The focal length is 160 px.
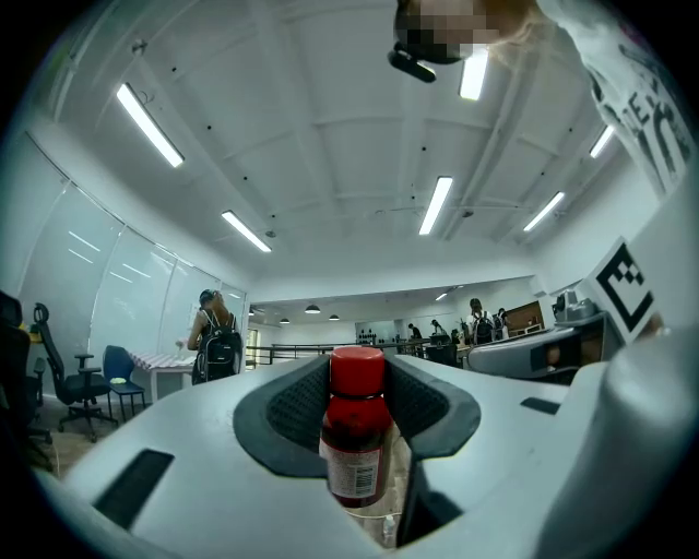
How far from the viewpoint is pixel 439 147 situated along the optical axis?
2073 millimetres

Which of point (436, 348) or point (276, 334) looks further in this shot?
point (276, 334)

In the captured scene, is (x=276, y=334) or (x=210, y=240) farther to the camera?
(x=276, y=334)

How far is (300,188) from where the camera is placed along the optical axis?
2.804 meters

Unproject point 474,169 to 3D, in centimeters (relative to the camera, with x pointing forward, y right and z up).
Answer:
(233.6, 226.0, 202.3)

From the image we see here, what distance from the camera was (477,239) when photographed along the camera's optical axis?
3946mm

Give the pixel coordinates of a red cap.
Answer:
(357,371)

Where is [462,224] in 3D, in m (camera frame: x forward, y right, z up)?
(3.515, 2.677, 1.317)

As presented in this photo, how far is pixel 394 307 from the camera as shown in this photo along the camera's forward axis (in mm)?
5648

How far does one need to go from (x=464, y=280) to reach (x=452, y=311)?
7.693ft

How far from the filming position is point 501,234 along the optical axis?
3.603 metres

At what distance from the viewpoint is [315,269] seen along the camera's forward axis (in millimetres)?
4105

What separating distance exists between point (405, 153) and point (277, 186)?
2301 millimetres

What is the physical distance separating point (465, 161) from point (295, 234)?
4012 mm

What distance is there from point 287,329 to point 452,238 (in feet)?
19.767

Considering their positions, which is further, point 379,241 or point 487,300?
point 487,300

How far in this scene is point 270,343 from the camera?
558.9 cm

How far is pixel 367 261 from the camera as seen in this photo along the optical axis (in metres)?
4.019
